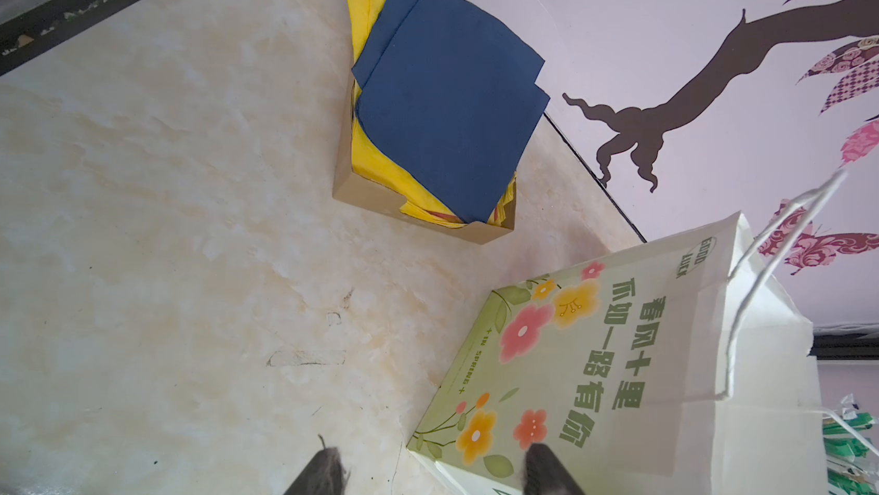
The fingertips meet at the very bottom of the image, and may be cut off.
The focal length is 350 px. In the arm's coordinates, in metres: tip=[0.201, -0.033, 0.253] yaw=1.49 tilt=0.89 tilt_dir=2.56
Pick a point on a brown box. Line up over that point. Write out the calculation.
Brown box: pixel (357, 190)
Spot straight below the gripper: (277, 408)
Error right in the image ≈ 0.047 m
Error up in the image ≈ 0.189 m
Image right, in the arm's axes = (cos(yaw), sin(yaw)) = (cos(1.49), sin(1.49)) = (0.081, 0.997)
Image up, in the arm's axes = (-sin(yaw), cos(yaw)) = (-0.997, 0.081)
Move = error right × image right + error up × image up = 0.047 × (0.081, 0.997) + 0.189 × (-0.997, 0.081) = (-0.185, 0.062) m
Goal = tip + move = (0.201, -0.033) + (-0.185, 0.062) = (0.016, 0.029) m
Length of the move = √((-0.185)² + 0.062²) = 0.195 m
Lined up to begin with (within 0.02 m)? 0.195 ≥ 0.02, so no
